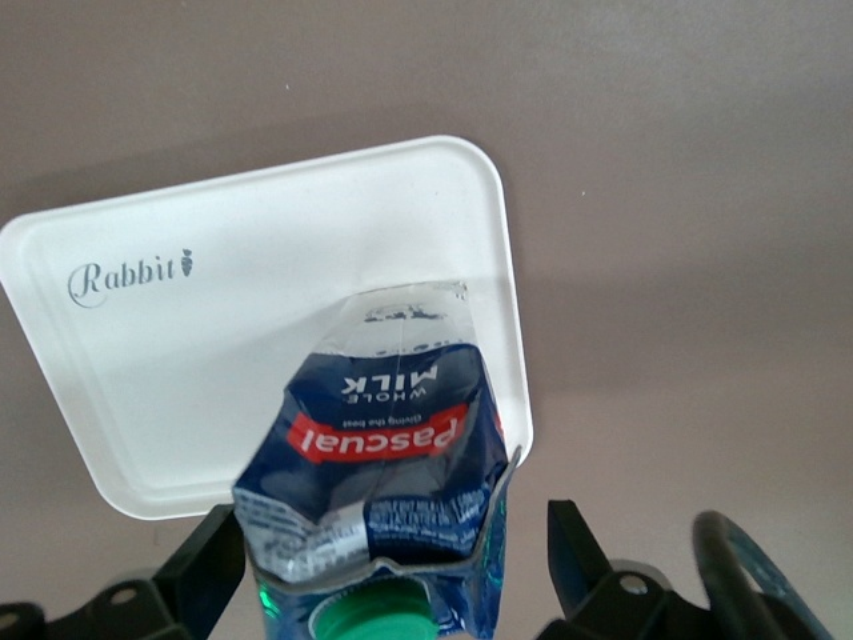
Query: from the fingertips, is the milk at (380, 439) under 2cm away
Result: no
